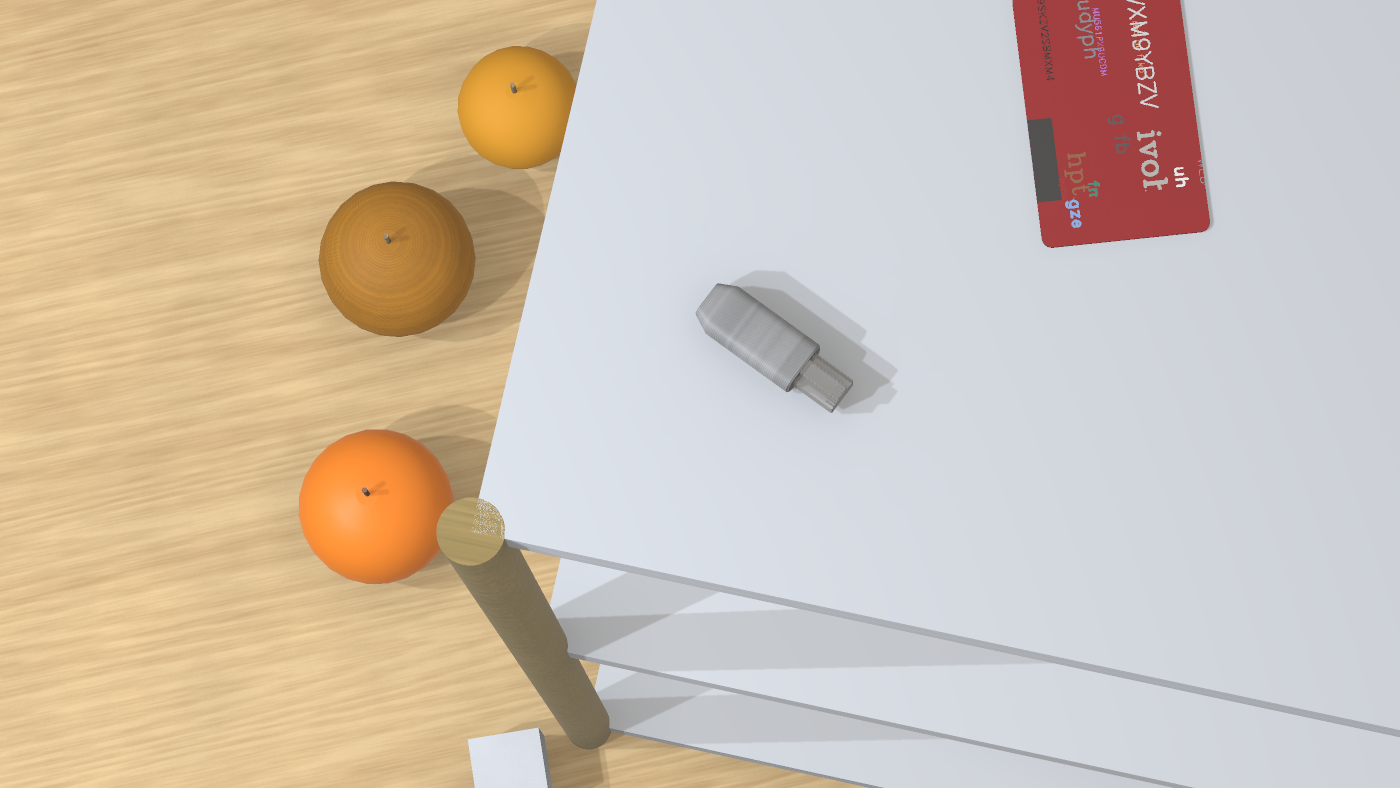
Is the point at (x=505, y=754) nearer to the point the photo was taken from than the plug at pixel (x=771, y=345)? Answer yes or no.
no
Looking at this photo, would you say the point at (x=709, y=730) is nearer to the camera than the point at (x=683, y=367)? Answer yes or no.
no
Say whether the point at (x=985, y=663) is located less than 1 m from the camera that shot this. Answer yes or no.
no
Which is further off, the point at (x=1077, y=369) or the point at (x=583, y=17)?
the point at (x=583, y=17)
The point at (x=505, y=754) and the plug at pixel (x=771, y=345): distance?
~0.56 m
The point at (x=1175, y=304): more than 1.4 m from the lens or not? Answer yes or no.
no
